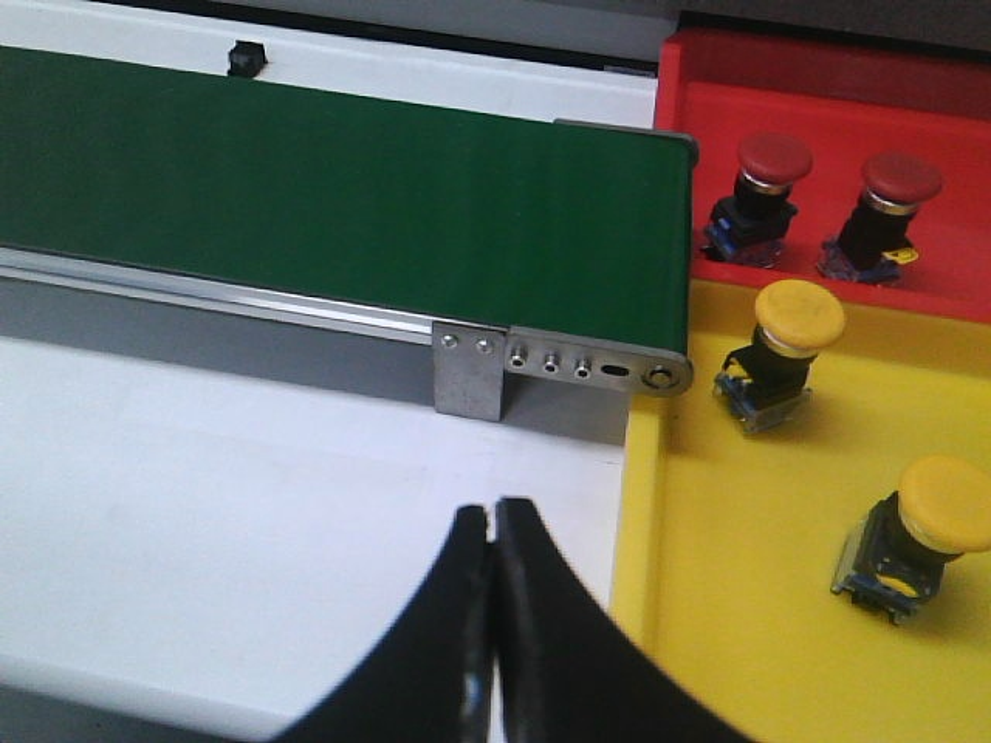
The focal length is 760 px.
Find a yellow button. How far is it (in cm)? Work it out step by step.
Location: (945, 494)
Edges: (944, 455), (944, 551)
Size in pixels = 551 - 455 = 96 px
Actual size ≈ 3.6 cm
Distance = focal length × actual size / size in pixels = 760 × 3.6 / 96 = 28.5 cm
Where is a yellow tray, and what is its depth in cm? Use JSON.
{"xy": [734, 525], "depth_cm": 34.6}
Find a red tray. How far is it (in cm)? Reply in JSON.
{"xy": [855, 101], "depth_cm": 55.2}
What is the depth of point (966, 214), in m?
0.484
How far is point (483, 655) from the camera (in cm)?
8.0
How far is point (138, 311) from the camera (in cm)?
41.7
